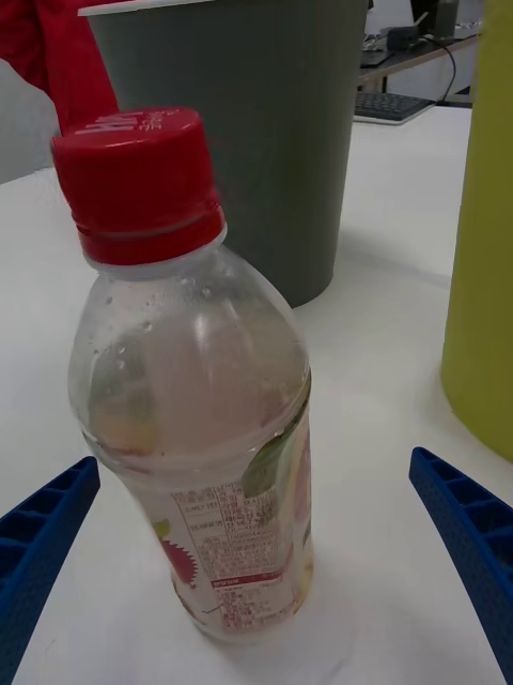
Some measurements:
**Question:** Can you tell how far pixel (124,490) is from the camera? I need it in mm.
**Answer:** approx. 260 mm

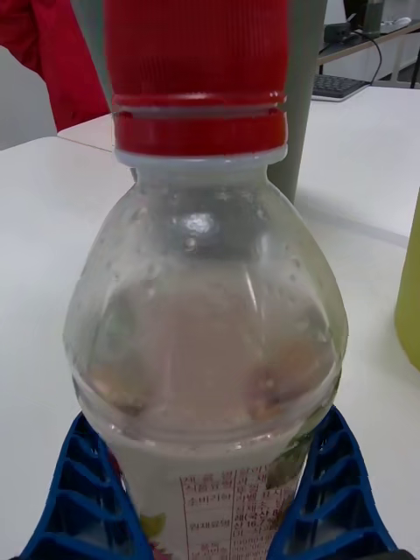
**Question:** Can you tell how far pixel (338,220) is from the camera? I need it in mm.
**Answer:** approx. 401 mm

